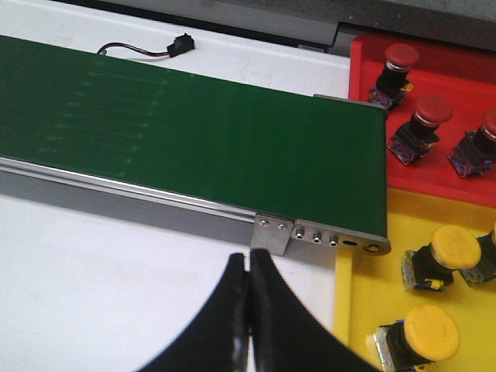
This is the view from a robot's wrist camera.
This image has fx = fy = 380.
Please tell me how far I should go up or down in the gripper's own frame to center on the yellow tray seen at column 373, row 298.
In tool coordinates, the vertical delta from the gripper's pointing axis to the yellow tray seen at column 373, row 298 is 15.5 cm down.
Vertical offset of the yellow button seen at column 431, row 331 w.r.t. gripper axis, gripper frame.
The vertical component of the yellow button seen at column 431, row 331's offset from the gripper axis, in the wrist image, is 11.9 cm down.
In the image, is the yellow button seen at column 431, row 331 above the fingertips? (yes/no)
No.
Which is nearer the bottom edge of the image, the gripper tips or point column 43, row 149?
The gripper tips are nearer the bottom of the image than point column 43, row 149.
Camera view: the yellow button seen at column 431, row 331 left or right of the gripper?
To center on the yellow button seen at column 431, row 331, the arm must translate right.
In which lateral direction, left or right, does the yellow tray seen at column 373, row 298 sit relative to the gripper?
With the gripper as reference, the yellow tray seen at column 373, row 298 sits to the right.
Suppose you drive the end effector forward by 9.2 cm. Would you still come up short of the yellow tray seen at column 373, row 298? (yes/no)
Yes.
